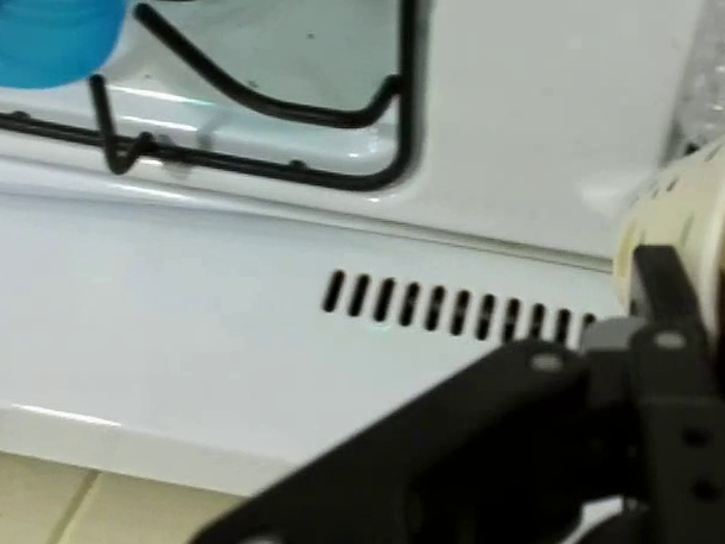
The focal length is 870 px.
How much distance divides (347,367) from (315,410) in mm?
21

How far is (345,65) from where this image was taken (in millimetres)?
368

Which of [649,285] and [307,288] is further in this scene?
[307,288]

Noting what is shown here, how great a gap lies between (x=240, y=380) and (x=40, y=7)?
158 millimetres

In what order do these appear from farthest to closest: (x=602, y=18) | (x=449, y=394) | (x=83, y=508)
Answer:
(x=83, y=508)
(x=602, y=18)
(x=449, y=394)

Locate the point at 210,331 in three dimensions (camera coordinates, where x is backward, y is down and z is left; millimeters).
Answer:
(-385, 25, 62)

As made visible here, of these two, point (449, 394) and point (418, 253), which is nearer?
point (449, 394)

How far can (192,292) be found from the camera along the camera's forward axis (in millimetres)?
397

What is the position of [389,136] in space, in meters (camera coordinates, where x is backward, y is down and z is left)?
(-0.365, -0.057, -0.012)

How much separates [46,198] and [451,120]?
201 millimetres

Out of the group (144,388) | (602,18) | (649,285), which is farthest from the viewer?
(144,388)

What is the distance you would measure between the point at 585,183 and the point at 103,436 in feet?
0.717

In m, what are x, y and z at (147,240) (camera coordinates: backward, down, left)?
(-0.415, -0.015, 0.095)

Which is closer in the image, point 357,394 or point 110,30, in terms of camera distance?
point 110,30

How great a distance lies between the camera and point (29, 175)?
0.439 metres

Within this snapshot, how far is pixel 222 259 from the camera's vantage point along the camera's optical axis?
15.89 inches

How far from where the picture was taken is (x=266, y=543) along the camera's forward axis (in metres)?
0.092

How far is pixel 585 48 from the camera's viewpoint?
30.4 cm

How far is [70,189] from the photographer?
436mm

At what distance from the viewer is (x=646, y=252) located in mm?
155

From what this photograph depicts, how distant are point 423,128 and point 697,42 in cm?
11.6

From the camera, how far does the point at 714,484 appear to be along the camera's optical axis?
0.086m

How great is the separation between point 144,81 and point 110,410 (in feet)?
0.460
